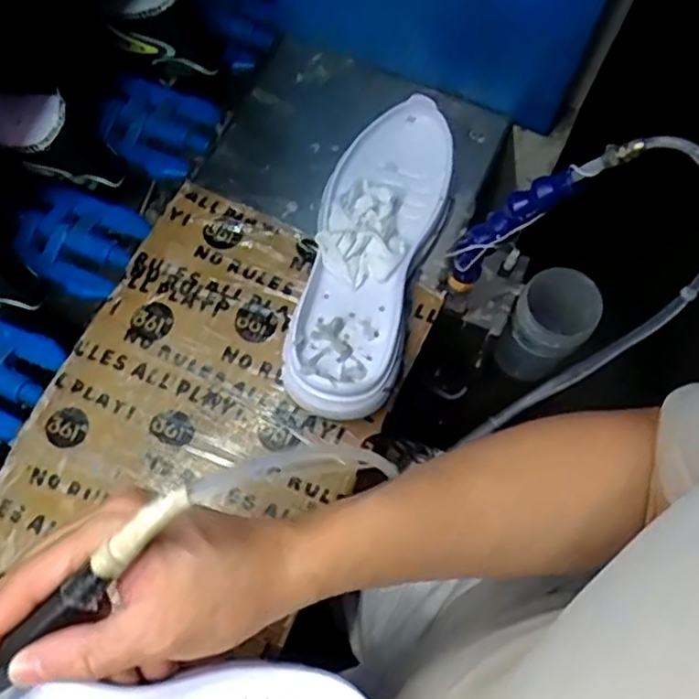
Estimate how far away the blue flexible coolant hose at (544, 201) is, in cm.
49.9
